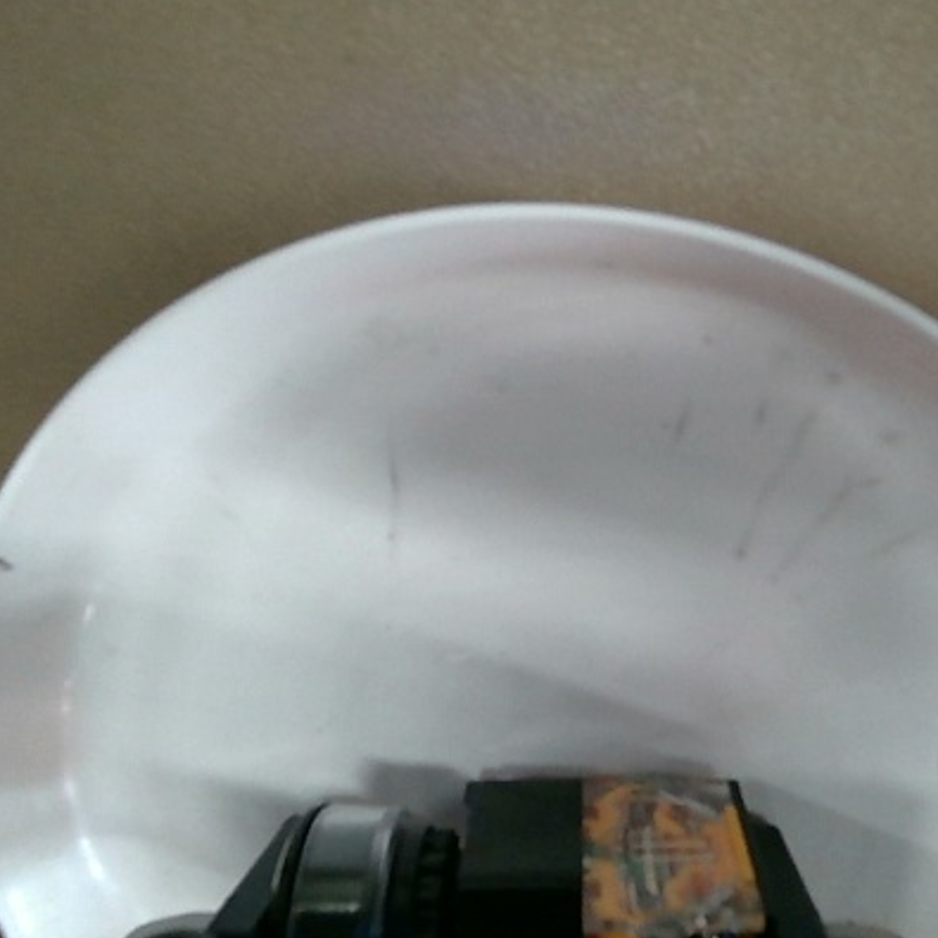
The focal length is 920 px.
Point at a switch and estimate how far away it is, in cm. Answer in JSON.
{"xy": [611, 905], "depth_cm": 12.1}
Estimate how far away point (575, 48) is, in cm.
11.8
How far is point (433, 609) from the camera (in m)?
0.141
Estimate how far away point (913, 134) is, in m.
0.117
